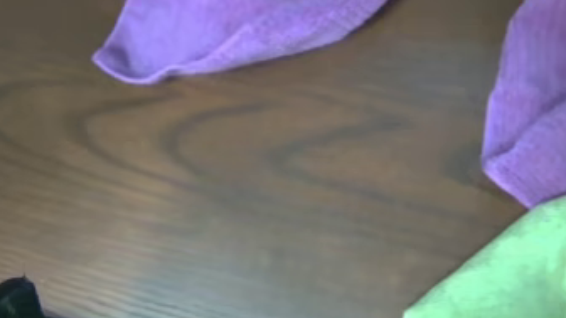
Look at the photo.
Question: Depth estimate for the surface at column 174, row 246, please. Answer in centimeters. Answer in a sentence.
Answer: The surface at column 174, row 246 has a depth from the camera of 44.7 centimeters.

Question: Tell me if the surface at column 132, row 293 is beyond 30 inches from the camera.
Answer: no

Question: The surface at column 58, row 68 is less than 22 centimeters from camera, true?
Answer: no

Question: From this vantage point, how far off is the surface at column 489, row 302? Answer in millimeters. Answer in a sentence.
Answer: Measured from the camera, the surface at column 489, row 302 is 360 millimeters away.

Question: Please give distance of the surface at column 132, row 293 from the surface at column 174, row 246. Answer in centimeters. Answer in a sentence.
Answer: The direct distance between the surface at column 132, row 293 and the surface at column 174, row 246 works out to 5.0 centimeters.

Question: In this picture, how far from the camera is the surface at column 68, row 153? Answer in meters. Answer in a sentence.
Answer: The depth of the surface at column 68, row 153 is 0.492 meters.

